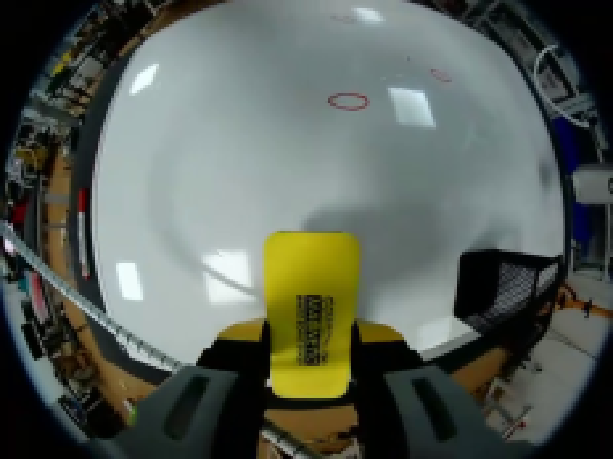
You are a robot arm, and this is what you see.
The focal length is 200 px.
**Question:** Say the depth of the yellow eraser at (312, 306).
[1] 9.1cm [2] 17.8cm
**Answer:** 1

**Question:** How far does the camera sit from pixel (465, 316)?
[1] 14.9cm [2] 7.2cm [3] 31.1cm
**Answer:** 1

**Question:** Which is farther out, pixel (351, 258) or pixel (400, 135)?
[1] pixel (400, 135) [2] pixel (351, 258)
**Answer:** 1

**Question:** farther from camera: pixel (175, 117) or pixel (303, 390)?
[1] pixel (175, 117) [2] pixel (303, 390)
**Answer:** 1

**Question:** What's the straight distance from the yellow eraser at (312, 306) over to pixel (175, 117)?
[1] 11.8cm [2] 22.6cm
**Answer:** 2

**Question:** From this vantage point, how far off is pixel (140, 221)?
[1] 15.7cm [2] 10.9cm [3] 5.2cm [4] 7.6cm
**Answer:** 1

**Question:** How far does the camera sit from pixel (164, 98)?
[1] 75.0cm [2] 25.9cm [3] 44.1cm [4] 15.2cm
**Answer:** 4

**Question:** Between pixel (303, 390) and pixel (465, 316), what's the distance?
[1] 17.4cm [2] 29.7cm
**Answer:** 1

